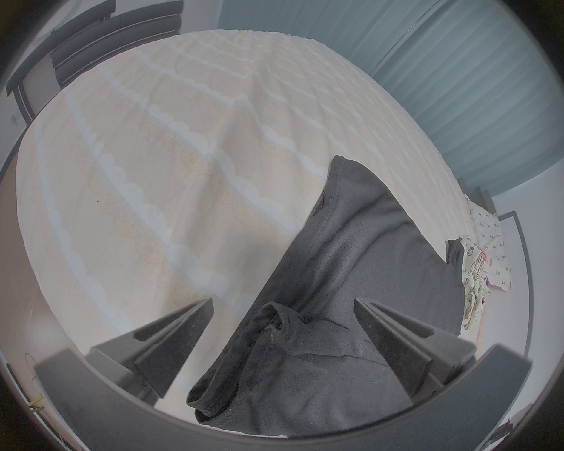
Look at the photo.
> Could you estimate how far point [377, 278] is from the camera? Tell me briefly.
15.4 cm or so.
> Which object lies further away from the lens, point [366, 177] or point [141, 205]? Tell me briefly.
Point [366, 177] is deeper.
> How far is point [419, 160] located from point [237, 155]? Tell me briefly.
The distance is about 55.3 cm.
> Which is the far one, point [376, 272] or point [237, 155]? Tell me briefly.
Point [376, 272].
> For point [329, 210] and point [419, 160], whose distance to the camera is larger? Tell me briefly.
Point [419, 160] sits farther back.
